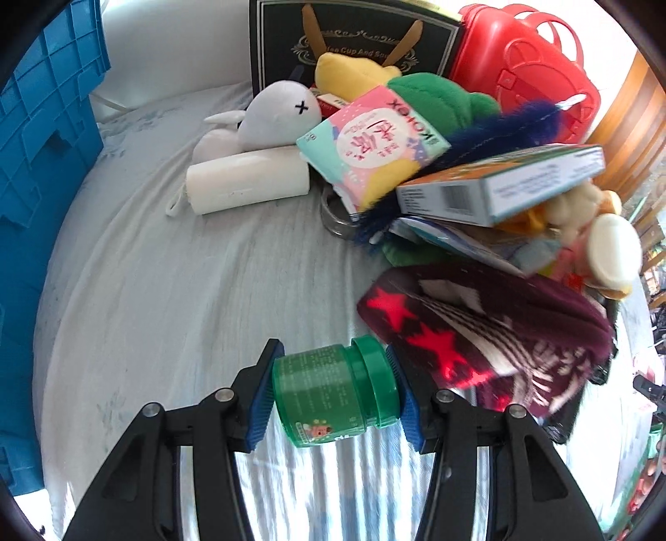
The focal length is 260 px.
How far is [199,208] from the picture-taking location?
0.598 ft

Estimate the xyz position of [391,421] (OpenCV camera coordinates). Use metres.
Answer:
(0.023, 0.053, 0.086)

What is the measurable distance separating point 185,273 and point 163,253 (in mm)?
34

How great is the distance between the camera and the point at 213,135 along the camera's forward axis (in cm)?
19.4

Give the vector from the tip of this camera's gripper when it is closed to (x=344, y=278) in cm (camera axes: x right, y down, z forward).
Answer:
(0.9, -3.8, 6.0)

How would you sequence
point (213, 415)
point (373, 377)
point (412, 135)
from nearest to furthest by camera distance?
point (213, 415) < point (373, 377) < point (412, 135)

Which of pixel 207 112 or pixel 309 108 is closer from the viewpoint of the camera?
pixel 309 108

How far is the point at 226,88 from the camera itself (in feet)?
1.12

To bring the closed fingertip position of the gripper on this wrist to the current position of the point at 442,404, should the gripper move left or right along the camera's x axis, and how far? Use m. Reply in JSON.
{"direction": "right", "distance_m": 0.035}

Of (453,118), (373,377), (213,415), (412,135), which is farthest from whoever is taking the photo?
(453,118)

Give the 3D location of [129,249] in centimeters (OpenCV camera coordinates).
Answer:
(-19.2, -3.1, 18.5)

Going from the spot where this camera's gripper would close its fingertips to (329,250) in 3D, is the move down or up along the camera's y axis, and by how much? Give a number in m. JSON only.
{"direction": "up", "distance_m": 0.060}

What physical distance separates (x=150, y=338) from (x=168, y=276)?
53mm

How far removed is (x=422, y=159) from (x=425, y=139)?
1.4cm

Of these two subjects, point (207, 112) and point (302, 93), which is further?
point (207, 112)

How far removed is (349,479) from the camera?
12.8cm

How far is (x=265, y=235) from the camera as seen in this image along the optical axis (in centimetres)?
20.3

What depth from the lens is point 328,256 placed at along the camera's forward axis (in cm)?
19.7

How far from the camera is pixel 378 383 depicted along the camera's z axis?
0.09 metres

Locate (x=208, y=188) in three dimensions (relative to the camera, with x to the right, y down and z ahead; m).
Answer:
(-0.094, -0.072, 0.170)

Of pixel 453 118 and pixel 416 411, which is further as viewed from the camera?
pixel 453 118

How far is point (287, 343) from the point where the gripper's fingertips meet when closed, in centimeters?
4.9

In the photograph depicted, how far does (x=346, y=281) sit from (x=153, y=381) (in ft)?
0.54

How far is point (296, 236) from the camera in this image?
0.668ft

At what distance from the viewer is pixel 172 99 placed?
1.066ft

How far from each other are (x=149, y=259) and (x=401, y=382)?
0.22 metres

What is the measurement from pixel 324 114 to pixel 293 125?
39mm
